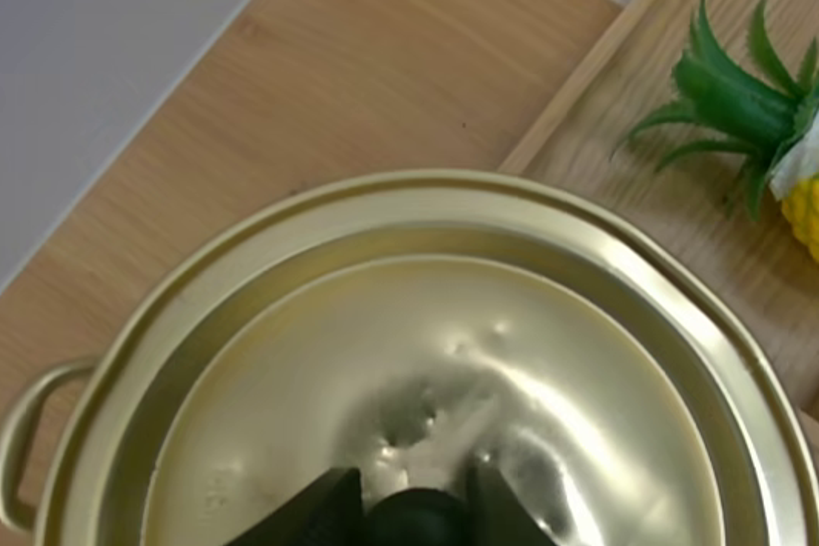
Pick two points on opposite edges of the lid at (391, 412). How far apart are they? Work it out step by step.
Actual span ≈ 15.9 cm
Edge pixels: (96, 375), (811, 465)
Span in pixels = √((811 − 96)² + (465 − 375)²) = 721 px
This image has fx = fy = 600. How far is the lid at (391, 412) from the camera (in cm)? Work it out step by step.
Depth = focal length × actual span / span in pixels = 600 × 15.9 / 721 = 13.2 cm
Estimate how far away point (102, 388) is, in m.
0.14
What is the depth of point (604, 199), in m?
0.24
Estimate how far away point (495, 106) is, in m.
0.26
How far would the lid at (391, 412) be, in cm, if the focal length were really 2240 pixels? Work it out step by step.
Depth = focal length × actual span / span in pixels = 2240 × 15.9 / 721 = 49.4 cm
